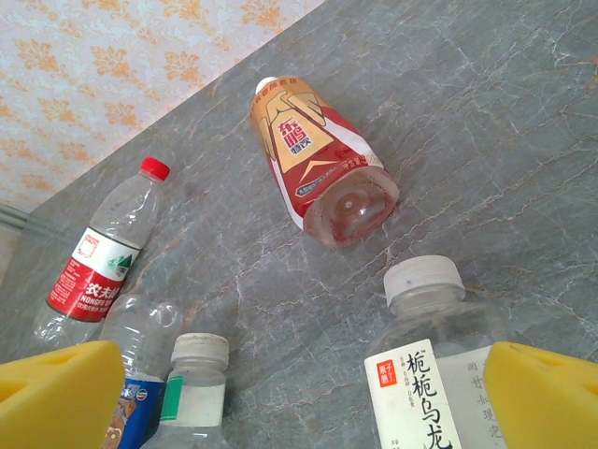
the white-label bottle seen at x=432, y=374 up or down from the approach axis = down
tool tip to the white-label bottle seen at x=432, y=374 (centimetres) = 8.7
